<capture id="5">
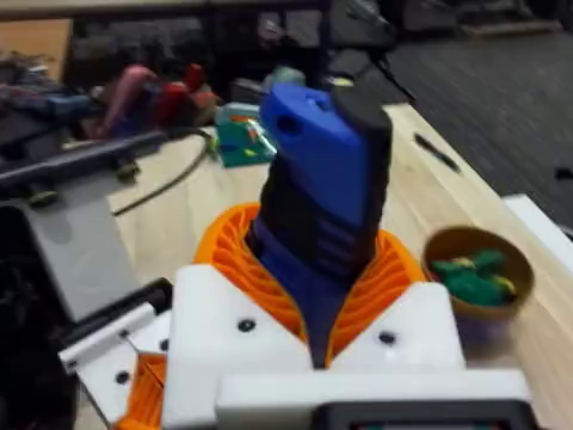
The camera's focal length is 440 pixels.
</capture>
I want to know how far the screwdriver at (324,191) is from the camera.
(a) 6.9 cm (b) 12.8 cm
b

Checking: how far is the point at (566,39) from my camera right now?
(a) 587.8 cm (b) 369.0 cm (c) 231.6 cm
b

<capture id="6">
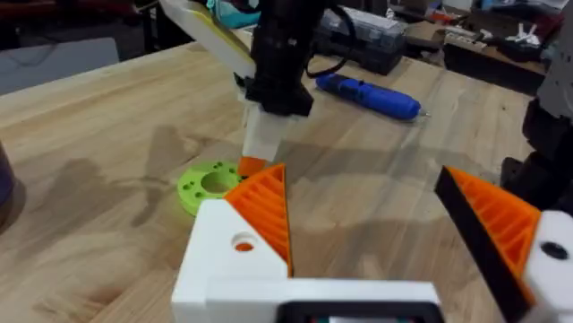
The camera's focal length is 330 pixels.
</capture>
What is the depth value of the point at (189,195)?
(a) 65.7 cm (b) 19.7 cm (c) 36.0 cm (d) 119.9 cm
c

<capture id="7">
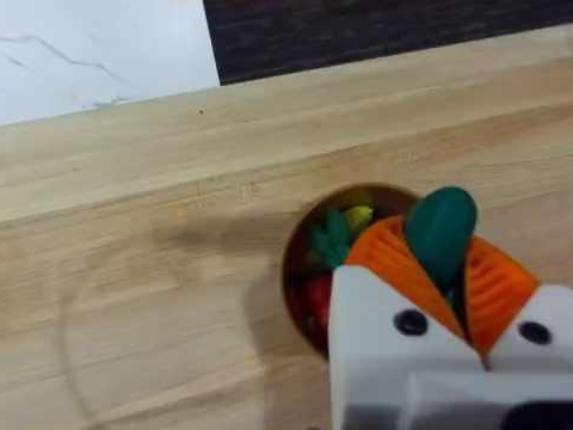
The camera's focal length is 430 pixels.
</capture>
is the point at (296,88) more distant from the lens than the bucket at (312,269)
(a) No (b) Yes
b

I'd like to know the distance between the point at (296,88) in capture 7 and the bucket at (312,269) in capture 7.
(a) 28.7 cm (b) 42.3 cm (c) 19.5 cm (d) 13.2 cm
c

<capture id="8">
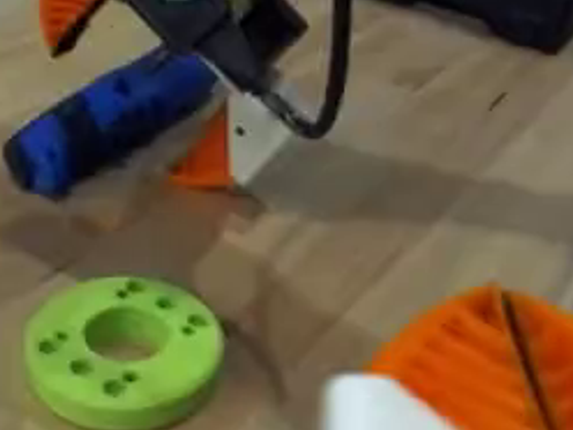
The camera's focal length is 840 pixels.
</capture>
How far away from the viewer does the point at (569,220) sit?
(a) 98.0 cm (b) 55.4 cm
b

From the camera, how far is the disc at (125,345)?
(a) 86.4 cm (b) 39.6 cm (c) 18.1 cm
b

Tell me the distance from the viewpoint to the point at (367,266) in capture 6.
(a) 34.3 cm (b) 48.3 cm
a

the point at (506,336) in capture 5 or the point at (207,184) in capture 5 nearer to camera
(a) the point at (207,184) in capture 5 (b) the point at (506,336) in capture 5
b

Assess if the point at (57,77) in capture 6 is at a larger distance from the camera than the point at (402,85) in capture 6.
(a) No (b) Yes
b

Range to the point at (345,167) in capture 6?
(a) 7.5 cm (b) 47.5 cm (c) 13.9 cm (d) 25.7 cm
b

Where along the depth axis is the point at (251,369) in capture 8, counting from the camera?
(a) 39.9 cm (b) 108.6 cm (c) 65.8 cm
a

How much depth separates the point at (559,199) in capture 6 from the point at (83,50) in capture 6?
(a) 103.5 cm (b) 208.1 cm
a

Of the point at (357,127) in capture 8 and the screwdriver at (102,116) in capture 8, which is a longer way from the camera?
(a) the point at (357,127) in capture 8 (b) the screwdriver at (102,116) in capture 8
a

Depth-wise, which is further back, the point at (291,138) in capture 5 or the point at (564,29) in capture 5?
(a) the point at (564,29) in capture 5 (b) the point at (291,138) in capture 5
a

